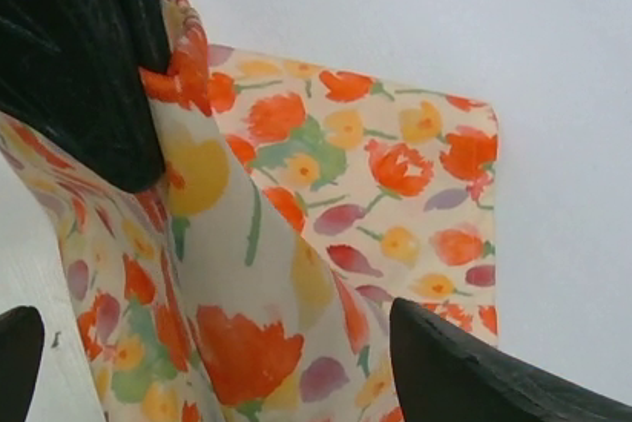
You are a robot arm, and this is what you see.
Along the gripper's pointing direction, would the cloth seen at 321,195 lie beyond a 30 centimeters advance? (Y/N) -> N
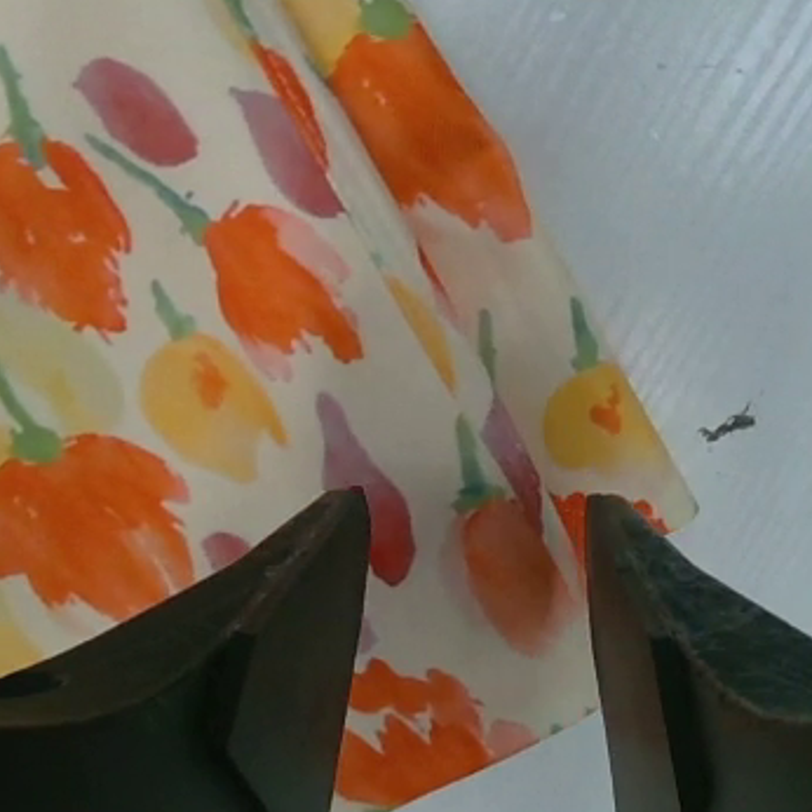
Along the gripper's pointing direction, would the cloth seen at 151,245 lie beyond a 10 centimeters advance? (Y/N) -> N
